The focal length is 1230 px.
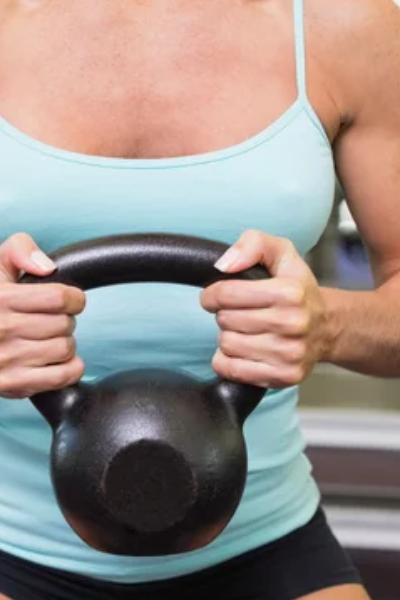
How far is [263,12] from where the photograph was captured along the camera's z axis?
1211 millimetres

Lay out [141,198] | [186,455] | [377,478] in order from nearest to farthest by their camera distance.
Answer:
1. [186,455]
2. [141,198]
3. [377,478]

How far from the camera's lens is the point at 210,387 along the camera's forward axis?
894 mm

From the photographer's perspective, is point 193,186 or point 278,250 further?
point 193,186

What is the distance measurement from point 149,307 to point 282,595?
30 cm

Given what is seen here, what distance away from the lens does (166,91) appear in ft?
3.84

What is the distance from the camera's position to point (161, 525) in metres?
0.85

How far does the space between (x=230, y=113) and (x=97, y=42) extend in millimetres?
151

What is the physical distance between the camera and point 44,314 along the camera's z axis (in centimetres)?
89

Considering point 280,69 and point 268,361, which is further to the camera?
point 280,69

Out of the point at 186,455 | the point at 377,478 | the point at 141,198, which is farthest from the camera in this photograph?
the point at 377,478

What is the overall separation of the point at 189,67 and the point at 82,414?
43 cm

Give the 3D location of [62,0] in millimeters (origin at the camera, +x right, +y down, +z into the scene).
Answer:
(-133, -289, 1218)

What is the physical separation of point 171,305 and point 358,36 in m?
0.31

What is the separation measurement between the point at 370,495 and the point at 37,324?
219cm

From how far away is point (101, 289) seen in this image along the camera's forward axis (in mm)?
1135

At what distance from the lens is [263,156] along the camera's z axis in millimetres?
1113

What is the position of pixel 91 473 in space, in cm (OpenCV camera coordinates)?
(-8, 12, 85)

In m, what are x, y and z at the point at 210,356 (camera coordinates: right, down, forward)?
(0.01, 0.05, 1.15)

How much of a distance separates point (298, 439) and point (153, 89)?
38 cm

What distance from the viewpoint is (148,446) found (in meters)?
0.84

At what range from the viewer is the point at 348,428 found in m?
2.88

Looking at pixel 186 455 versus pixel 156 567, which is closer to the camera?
pixel 186 455
